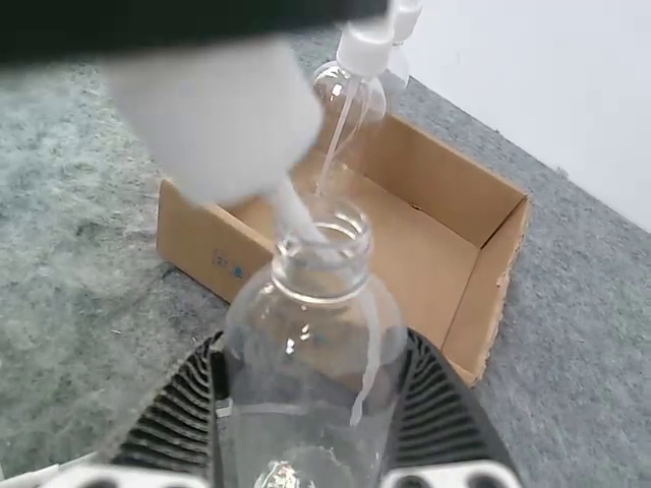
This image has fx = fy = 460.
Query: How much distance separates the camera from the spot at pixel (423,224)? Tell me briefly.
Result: The range from the camera to the spot at pixel (423,224) is 12.5 inches.
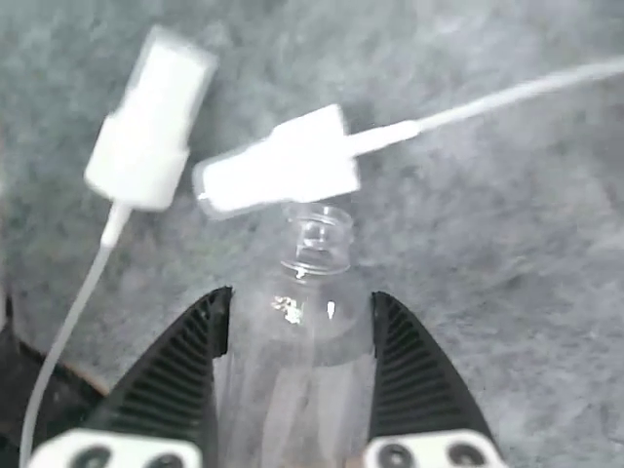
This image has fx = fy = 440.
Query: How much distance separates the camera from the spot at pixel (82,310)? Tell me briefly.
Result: The range from the camera to the spot at pixel (82,310) is 5.7 inches.
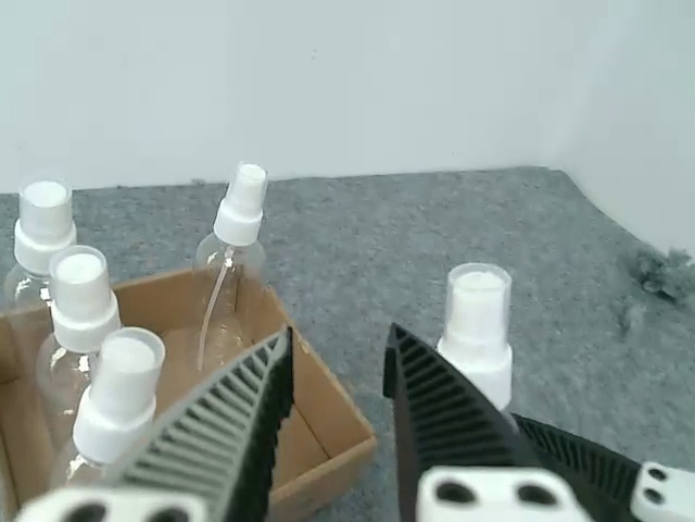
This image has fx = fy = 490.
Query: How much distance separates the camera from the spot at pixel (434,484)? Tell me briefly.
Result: The range from the camera to the spot at pixel (434,484) is 2.8 inches.
